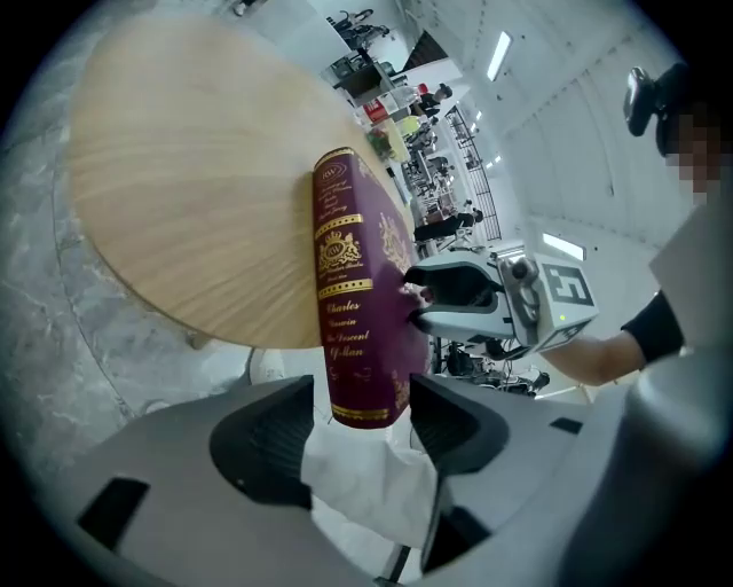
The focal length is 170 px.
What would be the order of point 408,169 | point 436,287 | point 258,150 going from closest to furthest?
1. point 258,150
2. point 436,287
3. point 408,169

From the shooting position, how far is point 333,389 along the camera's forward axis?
11.8 cm

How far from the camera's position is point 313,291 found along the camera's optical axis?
0.412 ft

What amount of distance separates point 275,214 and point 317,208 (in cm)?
3.5

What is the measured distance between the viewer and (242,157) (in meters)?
0.10

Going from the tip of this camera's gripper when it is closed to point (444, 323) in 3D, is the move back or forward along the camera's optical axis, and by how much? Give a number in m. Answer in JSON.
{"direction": "forward", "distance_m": 0.034}

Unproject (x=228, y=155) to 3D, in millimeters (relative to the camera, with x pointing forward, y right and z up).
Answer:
(87, -101, 103)

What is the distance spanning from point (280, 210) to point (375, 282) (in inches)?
3.54

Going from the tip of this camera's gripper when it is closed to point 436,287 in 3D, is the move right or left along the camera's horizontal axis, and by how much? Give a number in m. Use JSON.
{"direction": "right", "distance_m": 0.080}

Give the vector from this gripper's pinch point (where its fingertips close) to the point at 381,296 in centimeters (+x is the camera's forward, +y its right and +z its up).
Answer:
(1.7, 0.4, 5.2)

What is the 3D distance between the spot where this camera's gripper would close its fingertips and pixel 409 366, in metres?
0.04

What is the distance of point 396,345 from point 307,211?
132mm

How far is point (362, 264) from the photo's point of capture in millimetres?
120

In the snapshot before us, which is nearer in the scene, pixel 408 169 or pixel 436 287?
pixel 436 287

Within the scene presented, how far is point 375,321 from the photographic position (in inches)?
4.61

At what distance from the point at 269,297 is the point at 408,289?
127mm

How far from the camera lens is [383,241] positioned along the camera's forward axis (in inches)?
5.73

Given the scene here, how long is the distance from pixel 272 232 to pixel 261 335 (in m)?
0.07

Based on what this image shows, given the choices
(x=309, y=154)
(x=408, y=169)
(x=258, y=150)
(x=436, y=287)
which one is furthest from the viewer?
(x=408, y=169)

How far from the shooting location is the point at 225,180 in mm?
86

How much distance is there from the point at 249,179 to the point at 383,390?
0.18 meters

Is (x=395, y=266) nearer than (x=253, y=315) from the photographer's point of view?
No

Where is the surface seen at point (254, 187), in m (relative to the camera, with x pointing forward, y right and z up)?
(0.103, -0.081, 0.078)

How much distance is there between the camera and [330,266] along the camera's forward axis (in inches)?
4.86

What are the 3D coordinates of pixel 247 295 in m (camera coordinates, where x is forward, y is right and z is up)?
(0.094, -0.072, -0.001)

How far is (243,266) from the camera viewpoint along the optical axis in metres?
0.09

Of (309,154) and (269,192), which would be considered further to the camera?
(309,154)
